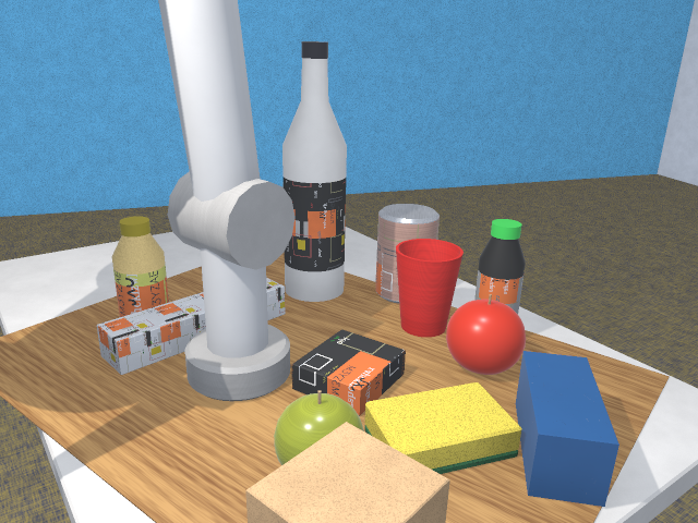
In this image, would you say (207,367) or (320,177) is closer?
(207,367)

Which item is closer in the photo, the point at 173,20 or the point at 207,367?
the point at 173,20

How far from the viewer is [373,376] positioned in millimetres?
528

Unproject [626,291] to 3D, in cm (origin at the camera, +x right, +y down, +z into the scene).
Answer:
(114.7, 12.4, 245.5)

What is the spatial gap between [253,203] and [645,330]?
2029mm

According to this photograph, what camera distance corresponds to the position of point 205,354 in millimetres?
543

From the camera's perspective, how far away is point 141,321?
59.5 cm

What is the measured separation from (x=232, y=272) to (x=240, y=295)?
0.023m

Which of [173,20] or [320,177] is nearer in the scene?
[173,20]

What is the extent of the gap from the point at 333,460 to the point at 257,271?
0.219 metres

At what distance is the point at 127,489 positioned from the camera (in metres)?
0.432

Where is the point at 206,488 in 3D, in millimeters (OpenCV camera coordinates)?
(-104, 166, 435)

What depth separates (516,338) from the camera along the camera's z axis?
556mm

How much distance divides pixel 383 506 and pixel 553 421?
0.173m

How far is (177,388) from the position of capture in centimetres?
55.3

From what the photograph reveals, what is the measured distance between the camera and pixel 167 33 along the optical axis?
0.436 metres

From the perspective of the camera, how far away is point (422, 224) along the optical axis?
695mm
